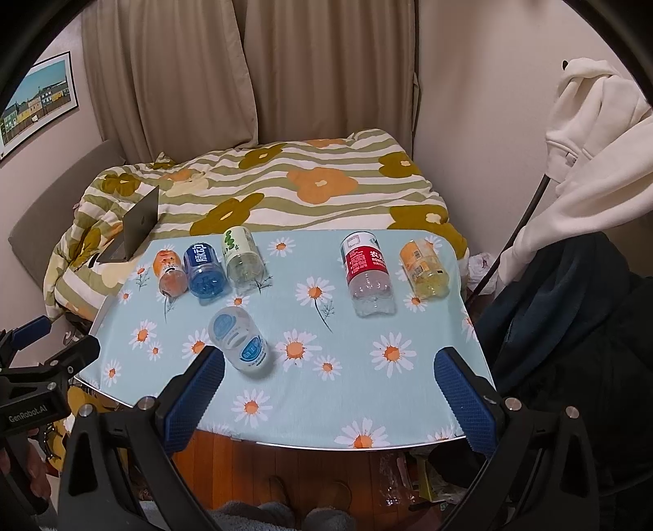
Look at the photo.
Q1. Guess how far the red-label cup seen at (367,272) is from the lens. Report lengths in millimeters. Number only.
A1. 355

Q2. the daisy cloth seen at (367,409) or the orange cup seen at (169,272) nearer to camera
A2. daisy cloth

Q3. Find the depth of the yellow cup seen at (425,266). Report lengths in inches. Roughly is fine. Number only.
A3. 14

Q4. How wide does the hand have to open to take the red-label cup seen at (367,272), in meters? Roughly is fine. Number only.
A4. 0.06

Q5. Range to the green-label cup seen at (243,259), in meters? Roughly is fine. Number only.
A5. 0.39

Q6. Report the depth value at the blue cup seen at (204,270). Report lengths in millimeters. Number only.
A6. 372

